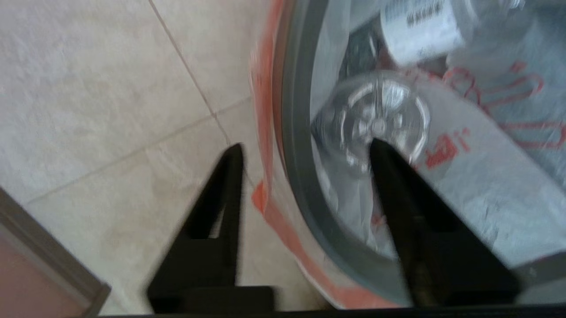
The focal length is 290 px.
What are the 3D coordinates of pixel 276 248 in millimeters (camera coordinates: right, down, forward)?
(-13, 143, 472)

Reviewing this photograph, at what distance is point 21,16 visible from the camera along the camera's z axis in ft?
1.064

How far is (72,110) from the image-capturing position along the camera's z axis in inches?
14.40

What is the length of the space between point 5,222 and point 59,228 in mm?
63

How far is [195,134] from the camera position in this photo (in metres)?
0.385

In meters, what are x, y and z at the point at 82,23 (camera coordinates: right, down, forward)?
(-0.233, -0.160, 0.330)

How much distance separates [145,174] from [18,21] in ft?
0.724

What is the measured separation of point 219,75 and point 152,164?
0.156 meters

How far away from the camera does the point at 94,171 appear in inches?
15.61

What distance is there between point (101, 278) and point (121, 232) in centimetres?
10.6

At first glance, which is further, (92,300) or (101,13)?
(92,300)

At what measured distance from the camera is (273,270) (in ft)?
1.615

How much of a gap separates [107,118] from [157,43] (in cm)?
12.0

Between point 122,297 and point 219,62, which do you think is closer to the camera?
point 219,62

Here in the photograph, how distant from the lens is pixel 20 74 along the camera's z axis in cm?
34.5

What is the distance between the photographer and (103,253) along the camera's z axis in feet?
1.481

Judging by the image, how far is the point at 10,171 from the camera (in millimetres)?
386

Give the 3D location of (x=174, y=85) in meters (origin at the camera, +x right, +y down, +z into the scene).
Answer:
(-0.137, -0.096, 0.361)

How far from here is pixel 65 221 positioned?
42.4cm

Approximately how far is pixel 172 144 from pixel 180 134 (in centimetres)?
1.9
